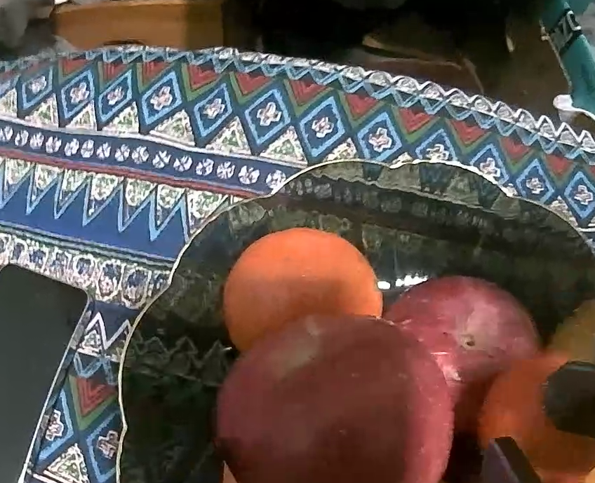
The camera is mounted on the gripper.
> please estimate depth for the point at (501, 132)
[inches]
10.4
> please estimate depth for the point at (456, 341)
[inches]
5.9
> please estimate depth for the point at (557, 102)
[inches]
15.6
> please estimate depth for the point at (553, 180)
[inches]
10.1
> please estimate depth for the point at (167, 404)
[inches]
7.7
